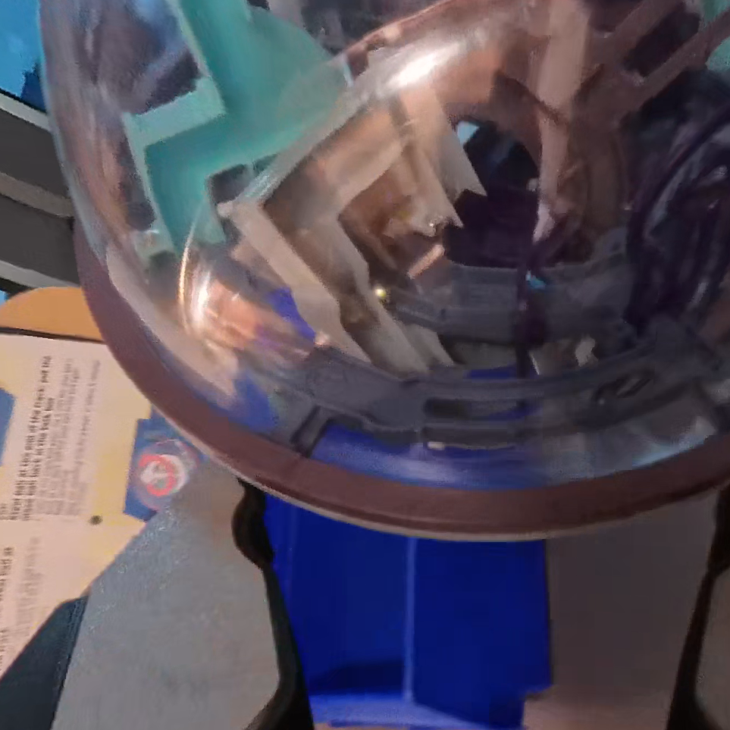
- Which is at less depth: pixel x=101, y=75 or the blue stand located at x=418, y=627?
= pixel x=101, y=75
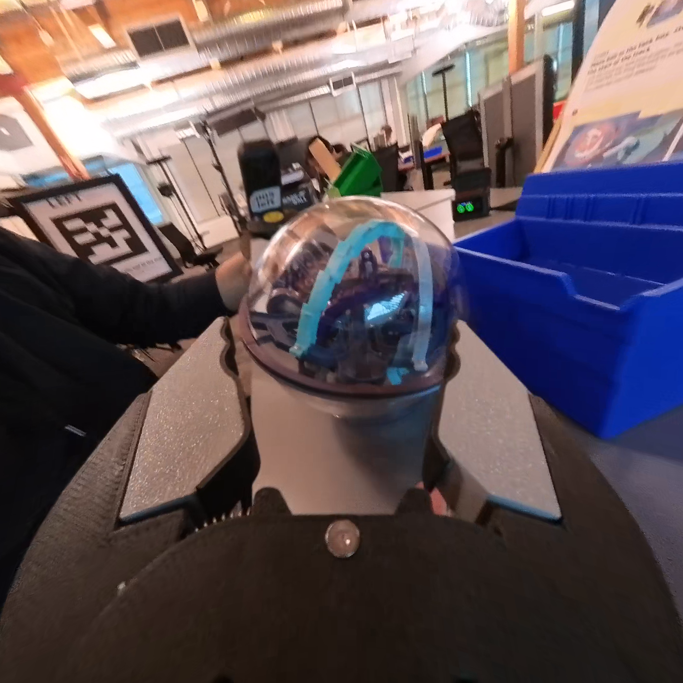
- Which is at less depth: pixel x=98, y=161 or the ball located at x=351, y=306?
= ball located at x=351, y=306
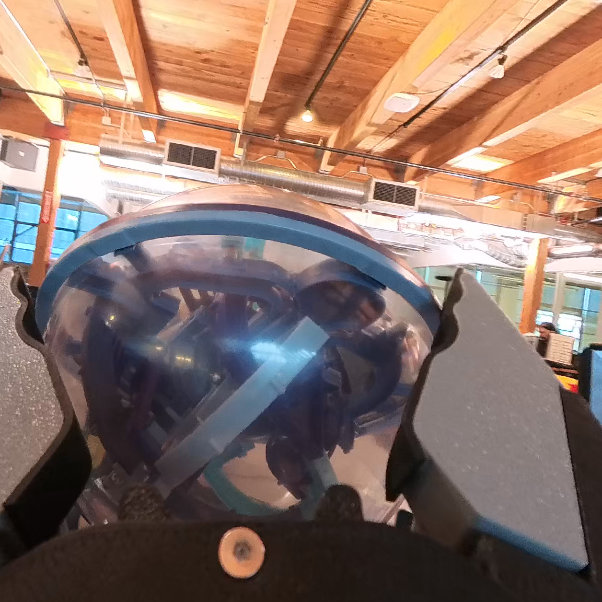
- Which is at less depth: pixel x=129, y=299 or pixel x=168, y=63?
= pixel x=129, y=299
